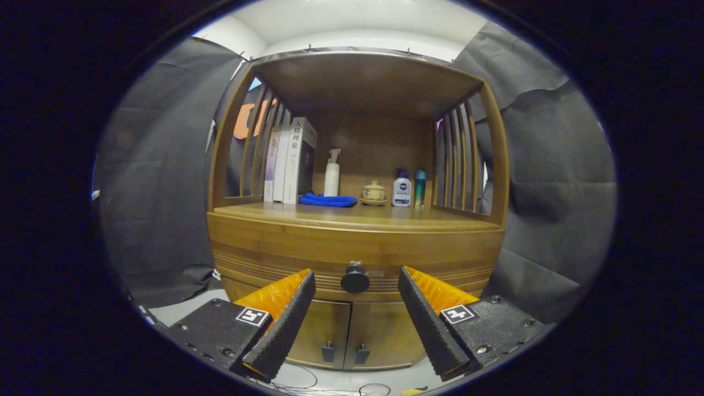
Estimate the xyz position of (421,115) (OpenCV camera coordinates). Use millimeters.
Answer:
(227, -343, 524)

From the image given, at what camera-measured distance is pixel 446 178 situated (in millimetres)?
488

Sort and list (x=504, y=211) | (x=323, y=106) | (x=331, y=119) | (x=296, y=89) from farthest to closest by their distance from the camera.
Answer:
1. (x=331, y=119)
2. (x=323, y=106)
3. (x=296, y=89)
4. (x=504, y=211)

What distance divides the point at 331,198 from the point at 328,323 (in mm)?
340

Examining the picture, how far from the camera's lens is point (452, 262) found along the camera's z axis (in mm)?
241

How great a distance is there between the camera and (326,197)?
45.8 centimetres

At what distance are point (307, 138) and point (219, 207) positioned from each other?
0.330 meters

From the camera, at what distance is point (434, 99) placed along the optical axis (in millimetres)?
395

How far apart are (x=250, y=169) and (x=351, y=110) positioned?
40.1 cm

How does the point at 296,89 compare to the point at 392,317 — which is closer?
the point at 392,317

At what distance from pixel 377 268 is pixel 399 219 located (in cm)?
12.1

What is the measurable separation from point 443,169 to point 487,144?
1.806 ft

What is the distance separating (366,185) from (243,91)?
0.492m

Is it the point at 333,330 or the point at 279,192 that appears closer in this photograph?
the point at 333,330

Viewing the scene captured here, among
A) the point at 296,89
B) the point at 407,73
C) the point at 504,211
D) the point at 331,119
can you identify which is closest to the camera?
the point at 504,211

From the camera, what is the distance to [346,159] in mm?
586

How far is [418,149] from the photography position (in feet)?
1.918

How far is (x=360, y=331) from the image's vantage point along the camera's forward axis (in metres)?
0.246

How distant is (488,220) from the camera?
0.283 meters

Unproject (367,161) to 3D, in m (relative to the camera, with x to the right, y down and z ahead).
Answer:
(0.034, -0.153, 0.587)

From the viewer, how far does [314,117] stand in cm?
57.1

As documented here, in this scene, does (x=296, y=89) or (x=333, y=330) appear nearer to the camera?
(x=333, y=330)

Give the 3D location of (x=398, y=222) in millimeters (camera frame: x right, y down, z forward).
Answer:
(69, 41, 288)
